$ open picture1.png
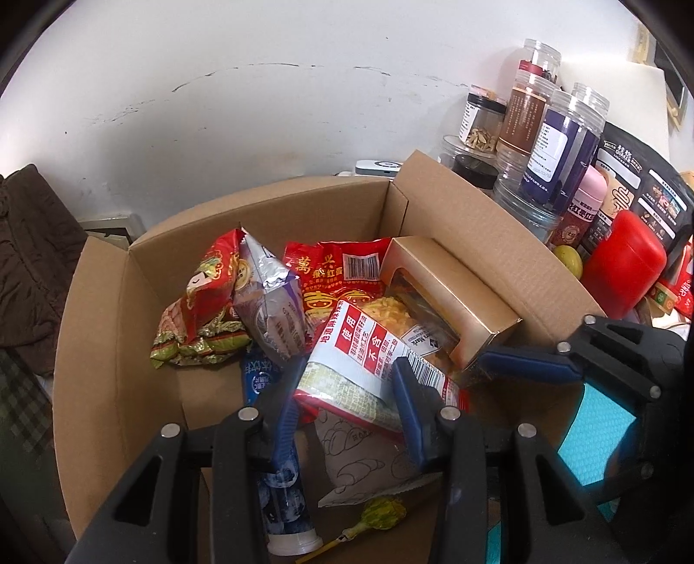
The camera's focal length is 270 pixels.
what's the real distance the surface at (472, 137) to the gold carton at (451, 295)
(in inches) 11.2 in
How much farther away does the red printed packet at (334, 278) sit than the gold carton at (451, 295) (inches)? 2.3 in
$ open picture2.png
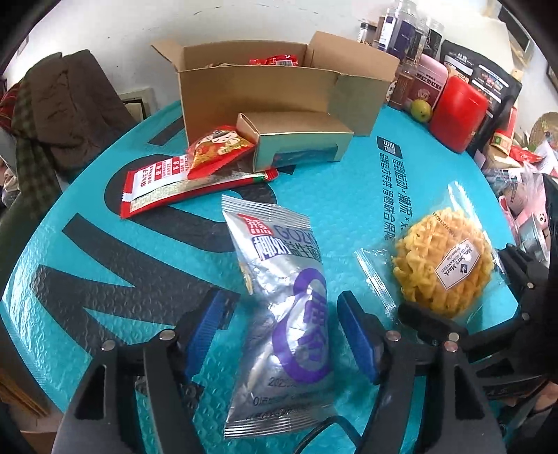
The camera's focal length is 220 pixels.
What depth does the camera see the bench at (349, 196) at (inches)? 7.2 in
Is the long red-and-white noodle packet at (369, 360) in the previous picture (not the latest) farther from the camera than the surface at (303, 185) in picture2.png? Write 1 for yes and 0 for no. 0
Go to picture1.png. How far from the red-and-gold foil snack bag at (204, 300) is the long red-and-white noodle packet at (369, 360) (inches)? 4.0 in
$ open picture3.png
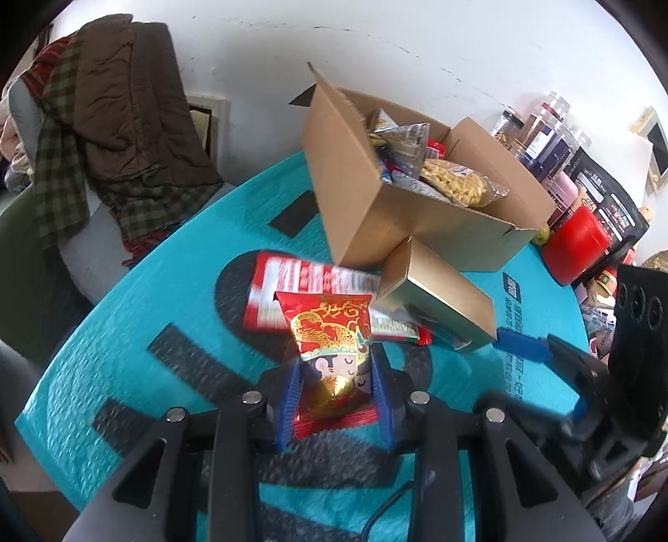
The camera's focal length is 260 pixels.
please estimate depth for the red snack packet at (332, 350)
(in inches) 4.2 in
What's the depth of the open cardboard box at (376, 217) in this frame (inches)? 6.3 in
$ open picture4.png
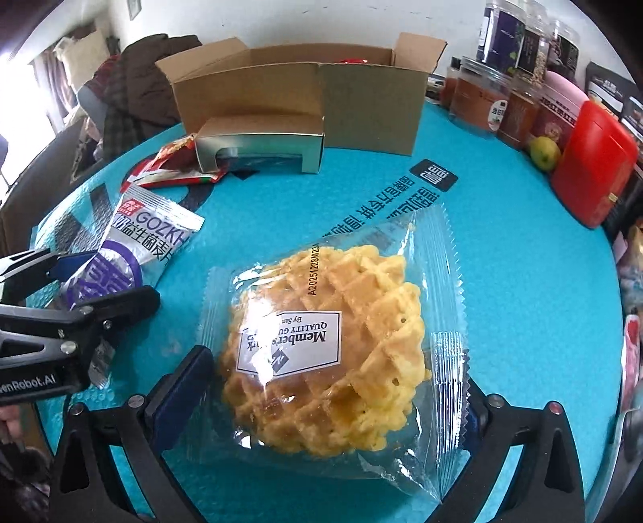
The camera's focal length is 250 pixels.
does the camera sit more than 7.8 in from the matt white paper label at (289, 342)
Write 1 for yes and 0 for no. 0
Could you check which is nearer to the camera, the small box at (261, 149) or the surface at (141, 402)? The surface at (141, 402)
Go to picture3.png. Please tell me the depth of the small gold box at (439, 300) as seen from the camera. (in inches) 6.2 in
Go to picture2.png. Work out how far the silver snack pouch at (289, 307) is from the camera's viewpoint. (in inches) 3.4 in
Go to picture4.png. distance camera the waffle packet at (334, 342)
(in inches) 3.3 in
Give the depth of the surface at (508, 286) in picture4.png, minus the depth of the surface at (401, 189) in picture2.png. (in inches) -2.8 in
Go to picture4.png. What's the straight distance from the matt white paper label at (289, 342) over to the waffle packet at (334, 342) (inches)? 0.6 in
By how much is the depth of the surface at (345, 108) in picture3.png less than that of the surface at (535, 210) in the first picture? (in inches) 1.6 in
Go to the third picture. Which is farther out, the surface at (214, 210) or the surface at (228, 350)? The surface at (214, 210)
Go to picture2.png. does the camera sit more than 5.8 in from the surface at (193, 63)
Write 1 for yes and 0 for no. 1
